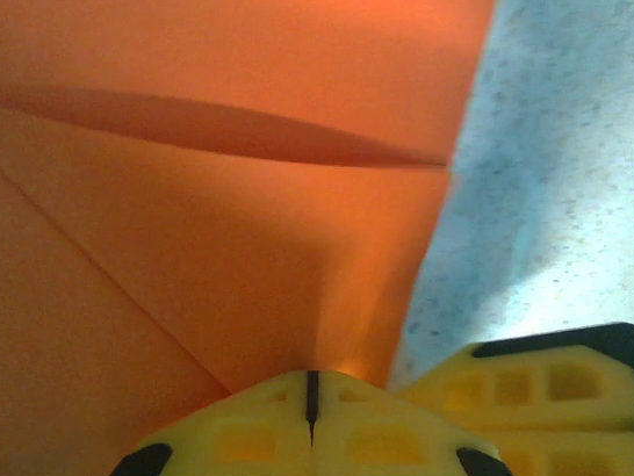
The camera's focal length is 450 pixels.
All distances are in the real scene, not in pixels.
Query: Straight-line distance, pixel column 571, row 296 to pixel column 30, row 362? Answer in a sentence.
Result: As the crow flies, pixel column 571, row 296 to pixel column 30, row 362 is 21.3 cm.
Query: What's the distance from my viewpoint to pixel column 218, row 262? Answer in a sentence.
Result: From where the picture was taken, pixel column 218, row 262 is about 7.2 cm away.
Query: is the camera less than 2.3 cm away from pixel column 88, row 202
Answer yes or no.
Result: No
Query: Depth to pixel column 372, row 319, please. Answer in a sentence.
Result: Pixel column 372, row 319 appears at a camera distance of 10.3 cm.
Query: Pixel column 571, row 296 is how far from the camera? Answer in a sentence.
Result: The camera sees pixel column 571, row 296 at a depth of 20.6 cm.
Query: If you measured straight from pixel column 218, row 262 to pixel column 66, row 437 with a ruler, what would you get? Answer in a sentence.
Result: Pixel column 66, row 437 lies at a distance from pixel column 218, row 262 of about 3.2 cm.
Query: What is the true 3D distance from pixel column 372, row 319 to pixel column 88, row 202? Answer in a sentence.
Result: The vector from pixel column 372, row 319 to pixel column 88, row 202 has a length of 6.7 cm.
